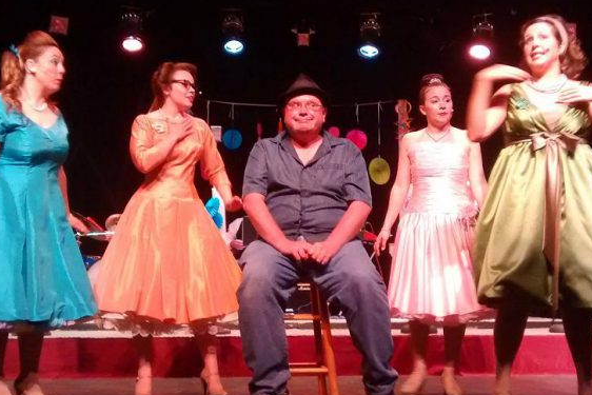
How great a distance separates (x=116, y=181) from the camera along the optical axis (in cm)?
771

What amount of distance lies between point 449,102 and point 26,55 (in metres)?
2.01

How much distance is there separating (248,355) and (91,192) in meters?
5.25

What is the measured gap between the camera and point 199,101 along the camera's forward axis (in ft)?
27.8

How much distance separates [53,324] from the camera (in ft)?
9.97

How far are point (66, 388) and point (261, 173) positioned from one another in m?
1.57

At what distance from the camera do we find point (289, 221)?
3077 millimetres

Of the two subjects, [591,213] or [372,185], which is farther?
[372,185]

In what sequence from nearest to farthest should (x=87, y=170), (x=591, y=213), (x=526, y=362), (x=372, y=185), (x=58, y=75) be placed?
1. (x=591, y=213)
2. (x=58, y=75)
3. (x=526, y=362)
4. (x=87, y=170)
5. (x=372, y=185)

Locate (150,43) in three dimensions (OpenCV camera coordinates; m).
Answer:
(-1.44, -1.52, 7.53)

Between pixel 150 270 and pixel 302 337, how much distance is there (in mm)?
1353

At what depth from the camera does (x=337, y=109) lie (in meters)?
8.78

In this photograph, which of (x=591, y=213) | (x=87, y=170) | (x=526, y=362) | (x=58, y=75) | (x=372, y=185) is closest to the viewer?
(x=591, y=213)

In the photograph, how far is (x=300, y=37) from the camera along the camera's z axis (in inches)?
286

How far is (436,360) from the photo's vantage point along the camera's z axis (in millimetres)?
4357

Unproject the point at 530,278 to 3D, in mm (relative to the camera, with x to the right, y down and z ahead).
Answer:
(839, 290, 2728)

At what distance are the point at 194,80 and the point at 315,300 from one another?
127 cm

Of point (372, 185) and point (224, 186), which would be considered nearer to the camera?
point (224, 186)

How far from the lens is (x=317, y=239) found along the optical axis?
120 inches

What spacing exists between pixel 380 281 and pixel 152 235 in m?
1.11

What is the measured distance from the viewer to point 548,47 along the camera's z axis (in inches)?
117

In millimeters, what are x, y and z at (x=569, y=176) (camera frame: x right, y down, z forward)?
(1008, -78, 2818)

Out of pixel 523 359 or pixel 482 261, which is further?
pixel 523 359
